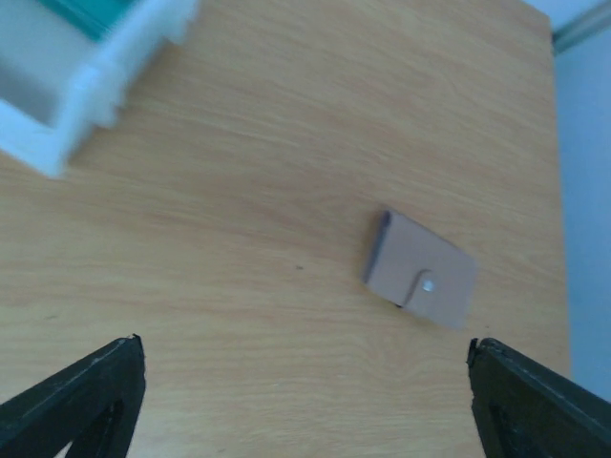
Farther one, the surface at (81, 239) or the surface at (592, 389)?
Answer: surface at (592, 389)
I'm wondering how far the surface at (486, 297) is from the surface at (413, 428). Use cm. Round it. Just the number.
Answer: 15
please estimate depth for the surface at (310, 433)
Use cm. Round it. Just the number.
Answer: 29
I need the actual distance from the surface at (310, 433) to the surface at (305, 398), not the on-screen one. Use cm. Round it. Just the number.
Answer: 3
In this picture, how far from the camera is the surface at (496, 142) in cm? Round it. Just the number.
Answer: 44
